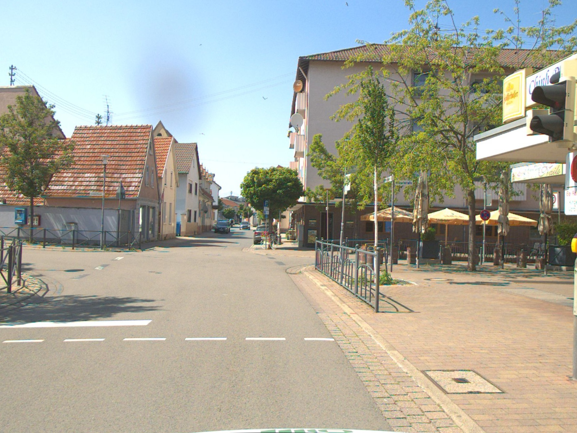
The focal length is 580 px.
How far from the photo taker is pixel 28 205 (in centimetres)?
3786

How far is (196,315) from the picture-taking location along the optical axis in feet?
30.7

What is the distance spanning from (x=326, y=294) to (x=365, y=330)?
4.65 meters

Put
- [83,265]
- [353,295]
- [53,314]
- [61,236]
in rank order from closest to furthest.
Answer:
[53,314], [353,295], [83,265], [61,236]

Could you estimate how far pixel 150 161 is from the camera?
39606mm

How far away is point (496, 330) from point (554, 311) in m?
2.33

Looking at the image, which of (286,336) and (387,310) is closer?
(286,336)

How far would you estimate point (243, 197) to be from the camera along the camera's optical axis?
1499 inches

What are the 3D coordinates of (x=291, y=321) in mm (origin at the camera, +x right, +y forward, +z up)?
(37, 8703, -1495)

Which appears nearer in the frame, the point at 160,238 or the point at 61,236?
the point at 61,236

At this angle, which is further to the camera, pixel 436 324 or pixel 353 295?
pixel 353 295

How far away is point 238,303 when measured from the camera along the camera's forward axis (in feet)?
35.9

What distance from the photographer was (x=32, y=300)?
11854 mm

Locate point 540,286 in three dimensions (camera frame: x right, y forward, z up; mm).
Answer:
(5821, 13588, -1542)

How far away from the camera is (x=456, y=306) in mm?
10191

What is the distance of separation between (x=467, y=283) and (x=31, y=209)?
88.8 feet

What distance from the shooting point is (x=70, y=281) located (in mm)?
15708

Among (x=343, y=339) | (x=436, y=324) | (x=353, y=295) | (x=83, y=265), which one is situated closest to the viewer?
(x=343, y=339)

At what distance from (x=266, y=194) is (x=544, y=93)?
31.1m

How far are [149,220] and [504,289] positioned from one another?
30.7 meters

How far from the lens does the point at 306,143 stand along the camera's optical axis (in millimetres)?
40204

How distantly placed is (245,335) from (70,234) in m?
27.1

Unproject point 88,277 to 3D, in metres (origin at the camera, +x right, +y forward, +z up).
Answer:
(-5.87, 16.94, -1.69)
